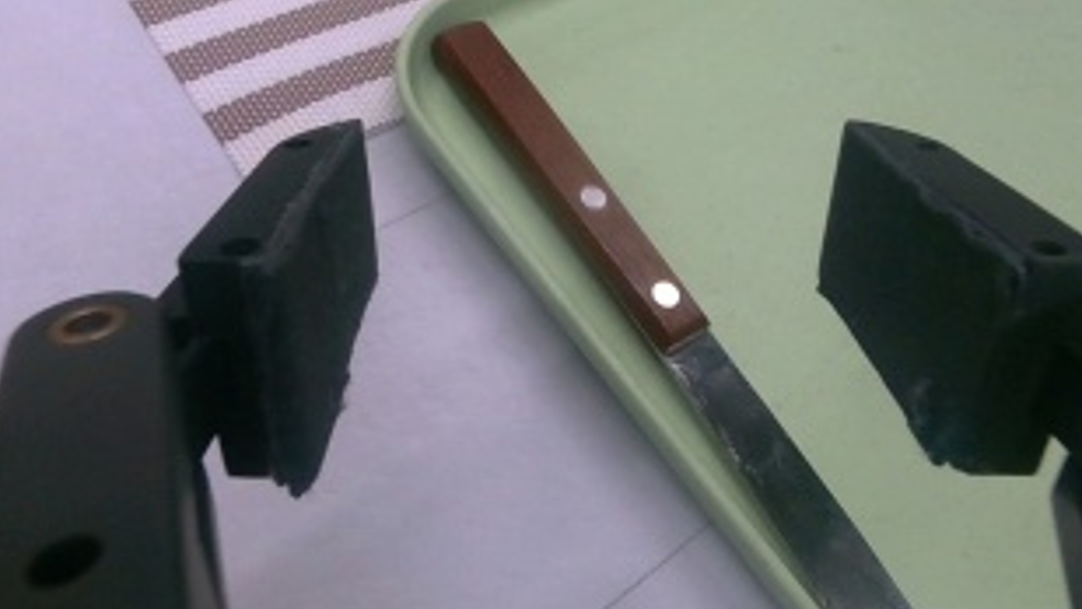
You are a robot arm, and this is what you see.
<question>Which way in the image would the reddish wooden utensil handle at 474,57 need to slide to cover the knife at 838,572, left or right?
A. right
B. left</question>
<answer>A</answer>
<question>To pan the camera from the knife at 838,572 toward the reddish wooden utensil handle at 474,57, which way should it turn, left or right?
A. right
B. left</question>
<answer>B</answer>
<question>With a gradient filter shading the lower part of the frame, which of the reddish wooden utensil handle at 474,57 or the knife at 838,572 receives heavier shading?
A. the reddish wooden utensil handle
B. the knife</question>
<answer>B</answer>
